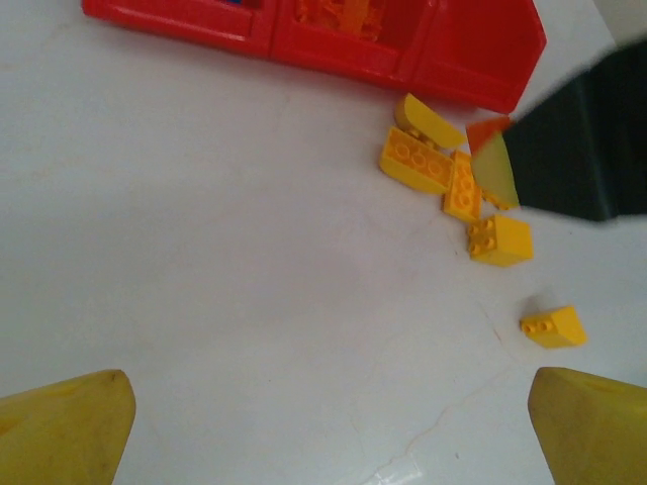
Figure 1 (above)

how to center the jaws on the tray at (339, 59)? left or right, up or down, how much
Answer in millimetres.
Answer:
right by 8 / up by 67
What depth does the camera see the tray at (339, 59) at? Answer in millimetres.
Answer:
310
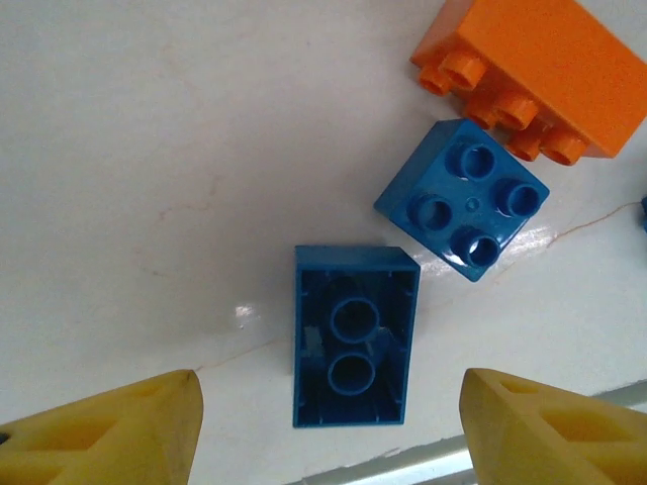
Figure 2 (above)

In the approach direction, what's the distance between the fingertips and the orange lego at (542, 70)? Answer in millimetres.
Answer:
23
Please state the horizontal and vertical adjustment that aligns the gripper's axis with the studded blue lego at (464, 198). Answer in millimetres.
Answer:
right by 34 / up by 38
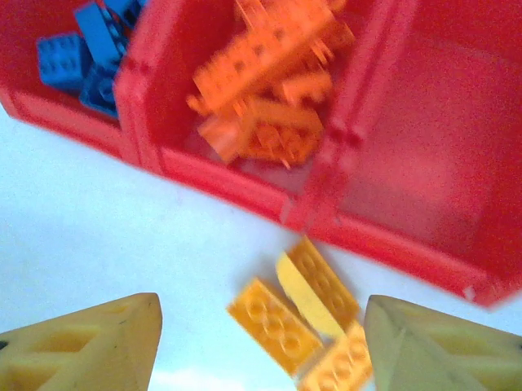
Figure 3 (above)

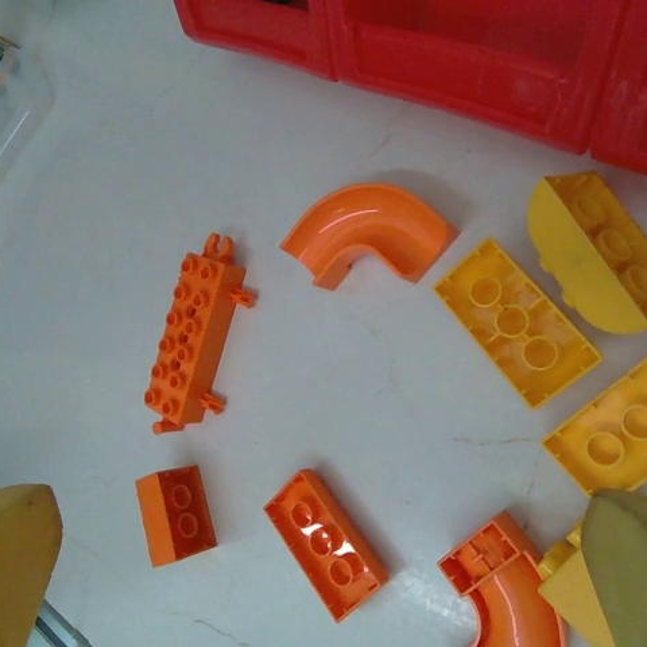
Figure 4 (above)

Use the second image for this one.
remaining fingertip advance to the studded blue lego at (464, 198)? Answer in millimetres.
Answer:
28
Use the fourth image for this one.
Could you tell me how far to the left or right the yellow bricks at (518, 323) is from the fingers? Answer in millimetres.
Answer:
right by 76
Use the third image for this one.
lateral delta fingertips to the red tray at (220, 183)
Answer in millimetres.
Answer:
left by 28
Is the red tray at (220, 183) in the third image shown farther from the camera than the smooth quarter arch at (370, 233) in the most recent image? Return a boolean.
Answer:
False
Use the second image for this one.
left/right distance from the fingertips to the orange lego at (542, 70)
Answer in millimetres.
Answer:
right by 45
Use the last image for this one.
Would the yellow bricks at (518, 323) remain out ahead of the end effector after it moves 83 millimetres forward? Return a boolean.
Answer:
True
